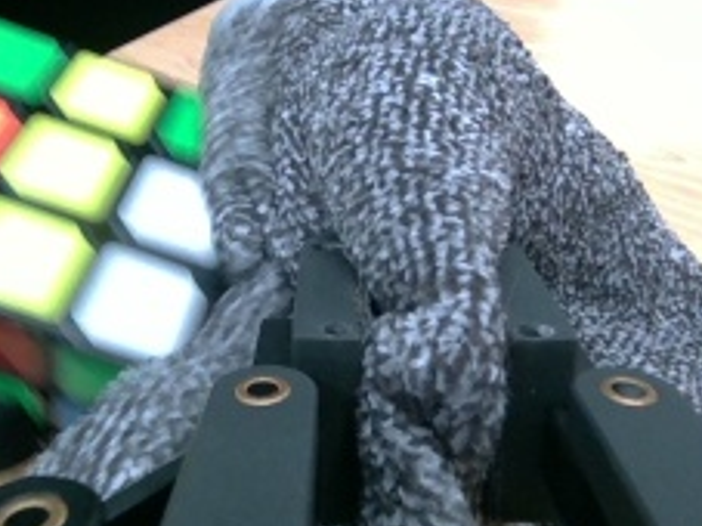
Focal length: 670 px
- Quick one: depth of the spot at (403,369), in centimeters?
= 7.3
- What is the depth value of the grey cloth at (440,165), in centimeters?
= 8.6
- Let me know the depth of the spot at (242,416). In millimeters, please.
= 66
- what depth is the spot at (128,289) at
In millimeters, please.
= 104
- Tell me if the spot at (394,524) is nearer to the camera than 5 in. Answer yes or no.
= Yes.
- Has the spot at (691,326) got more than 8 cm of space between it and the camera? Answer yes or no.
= Yes.
